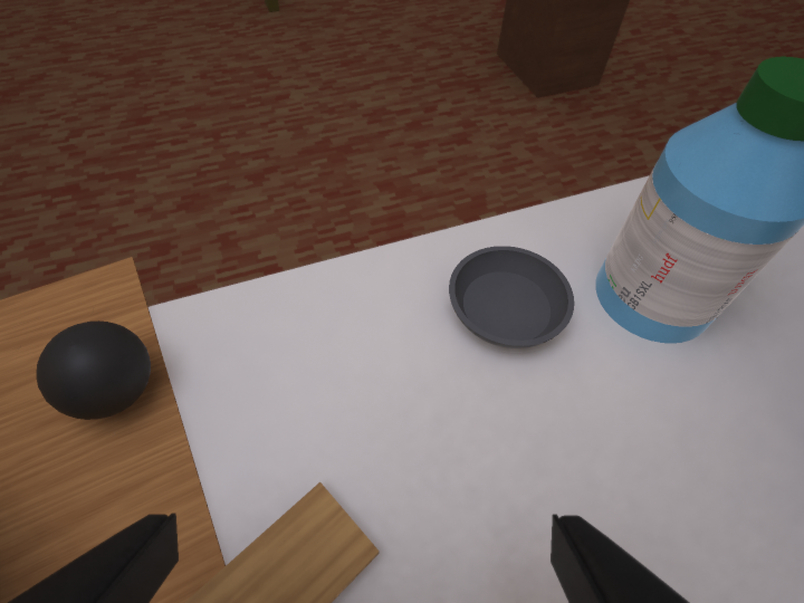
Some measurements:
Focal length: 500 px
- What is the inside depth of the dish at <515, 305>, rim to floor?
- 11 mm
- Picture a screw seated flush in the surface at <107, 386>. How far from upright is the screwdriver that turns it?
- 63°
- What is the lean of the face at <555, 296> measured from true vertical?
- 30°
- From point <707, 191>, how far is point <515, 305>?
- 99 mm
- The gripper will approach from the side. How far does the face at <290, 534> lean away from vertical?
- 90°
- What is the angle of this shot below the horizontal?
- 54°
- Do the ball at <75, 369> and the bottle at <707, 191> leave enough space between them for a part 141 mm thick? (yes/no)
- Yes
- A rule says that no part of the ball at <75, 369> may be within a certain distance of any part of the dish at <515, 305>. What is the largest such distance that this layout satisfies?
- 135 mm
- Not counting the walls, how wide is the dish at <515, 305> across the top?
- 55 mm
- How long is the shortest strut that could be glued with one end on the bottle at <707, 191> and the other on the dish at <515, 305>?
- 19 mm
